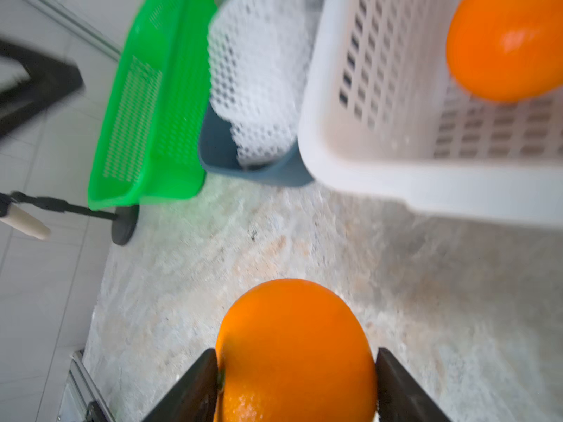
**Question:** distance from camera to the surface at (468, 402) (centimeters)?
**Answer:** 13.4cm

**Question:** Along the viewing direction, how far away is the surface at (118, 187) (centimeters)?
**Answer:** 49.8cm

**Question:** Is the surface at (397, 215) nearer than 46cm to the camera or not?
**Answer:** yes

**Question:** Tell me the distance between the camera and the surface at (476, 270). Answer in centimeters.
**Answer:** 14.7cm

**Question:** how far between the surface at (264, 333) and the surface at (492, 341)
Answer in centimeters.
**Answer:** 14.9cm

